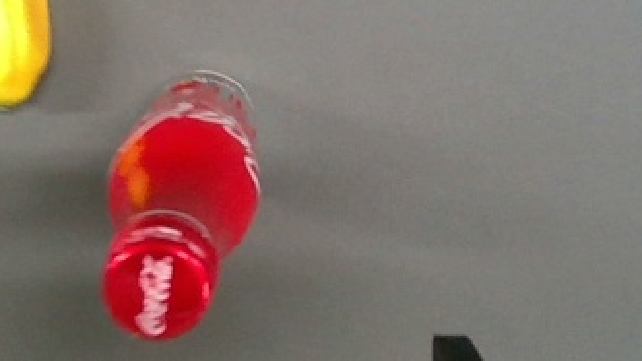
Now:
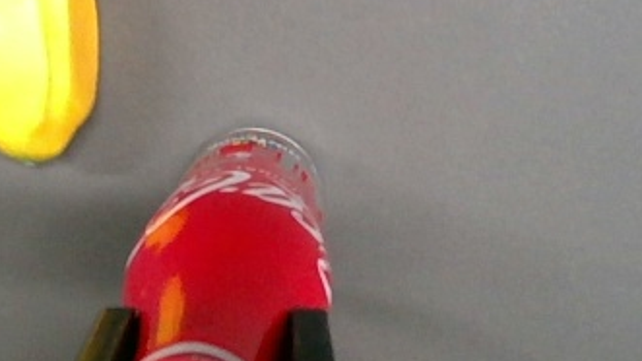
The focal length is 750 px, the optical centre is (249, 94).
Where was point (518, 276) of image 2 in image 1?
[407, 157]
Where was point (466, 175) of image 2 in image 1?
[357, 81]
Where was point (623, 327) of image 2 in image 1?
[492, 188]
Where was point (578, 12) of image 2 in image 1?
out of view
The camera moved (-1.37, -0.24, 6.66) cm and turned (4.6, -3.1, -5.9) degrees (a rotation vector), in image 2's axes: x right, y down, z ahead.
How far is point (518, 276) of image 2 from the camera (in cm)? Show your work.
Match in image 1: (407, 157)
Lens distortion: small
Corrected for the turn = (407, 157) rotated by (-4.6, 3.1, 5.9) degrees = (441, 238)
Disparity in x = 441 - 518 = -77 px
Pixels from centre = 441 - 249 = 192 px
Depth = (focal length * move right - pixels from centre * move ahead) / disparity = (750 * (-1.37) - 192 * 6.66) / (-77) = (-1027.5 - 1278.72) / (-77) = -2306.22 / (-77) = 30.0 cm
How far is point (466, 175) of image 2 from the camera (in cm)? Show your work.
Match in image 1: (357, 81)
Lens distortion: small
Corrected for the turn = (357, 81) rotated by (-4.6, 3.1, 5.9) degrees = (397, 155)
Disparity in x = 397 - 466 = -69 px
Pixels from centre = 397 - 249 = 148 px
Depth = (focal length * move right - pixels from centre * move ahead) / disparity = (750 * (-1.37) - 148 * 6.66) / (-69) = (-1027.5 - 985.68) / (-69) = -2013.18 / (-69) = 29.2 cm
